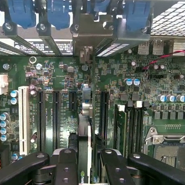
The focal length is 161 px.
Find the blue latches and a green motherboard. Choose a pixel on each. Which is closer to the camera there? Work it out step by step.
Blue latches: pixel (57, 10), depth ≈ 8.0 cm
Green motherboard: pixel (57, 71), depth ≈ 20.6 cm
Comparison: 8.0 < 20.6
Closer: blue latches
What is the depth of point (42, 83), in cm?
20.7
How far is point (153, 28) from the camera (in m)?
0.14
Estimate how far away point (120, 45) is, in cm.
11.9
